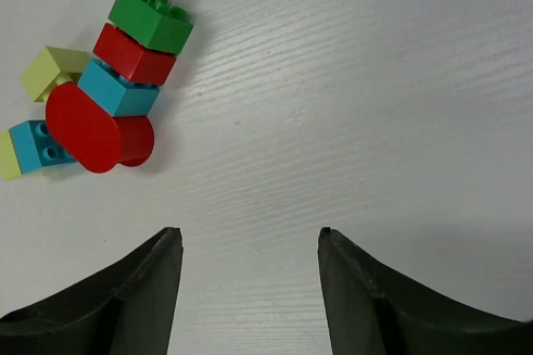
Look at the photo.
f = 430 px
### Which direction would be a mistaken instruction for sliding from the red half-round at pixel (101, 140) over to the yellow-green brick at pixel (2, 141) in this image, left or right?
Right

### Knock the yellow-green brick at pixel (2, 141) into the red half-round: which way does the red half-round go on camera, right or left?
Right

